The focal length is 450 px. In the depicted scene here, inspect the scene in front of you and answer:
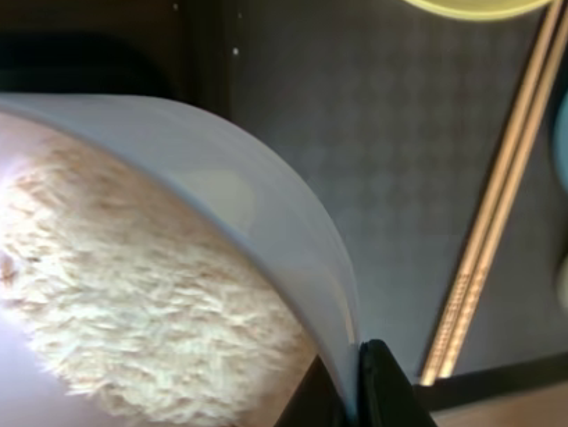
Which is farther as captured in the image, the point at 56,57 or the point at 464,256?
the point at 464,256

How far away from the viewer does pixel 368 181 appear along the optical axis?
0.759 feet

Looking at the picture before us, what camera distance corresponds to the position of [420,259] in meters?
0.25

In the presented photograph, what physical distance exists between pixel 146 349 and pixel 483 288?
0.21m

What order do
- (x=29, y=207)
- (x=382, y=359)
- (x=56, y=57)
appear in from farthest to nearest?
(x=56, y=57) > (x=29, y=207) > (x=382, y=359)

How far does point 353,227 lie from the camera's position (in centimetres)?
23.7

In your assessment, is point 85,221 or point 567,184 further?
point 567,184

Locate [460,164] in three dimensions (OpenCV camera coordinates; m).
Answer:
(0.097, -0.027, 0.238)

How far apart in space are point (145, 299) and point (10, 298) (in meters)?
0.03

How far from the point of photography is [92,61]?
0.651 ft

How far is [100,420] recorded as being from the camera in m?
0.14

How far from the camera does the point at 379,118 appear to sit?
0.734 ft

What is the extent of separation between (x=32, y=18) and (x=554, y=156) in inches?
10.52

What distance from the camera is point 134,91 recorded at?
0.20 m

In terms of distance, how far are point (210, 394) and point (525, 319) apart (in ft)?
0.74

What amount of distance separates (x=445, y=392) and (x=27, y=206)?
25.4 cm

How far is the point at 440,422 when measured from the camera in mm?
281

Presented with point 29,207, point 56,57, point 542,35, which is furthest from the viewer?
point 542,35

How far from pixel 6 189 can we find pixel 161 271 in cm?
4.0

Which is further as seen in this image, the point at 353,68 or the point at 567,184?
the point at 567,184

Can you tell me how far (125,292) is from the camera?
0.408 feet

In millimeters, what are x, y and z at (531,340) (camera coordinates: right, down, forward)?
(163, 84, 279)

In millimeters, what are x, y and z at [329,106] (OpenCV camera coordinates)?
(23, -52, 218)
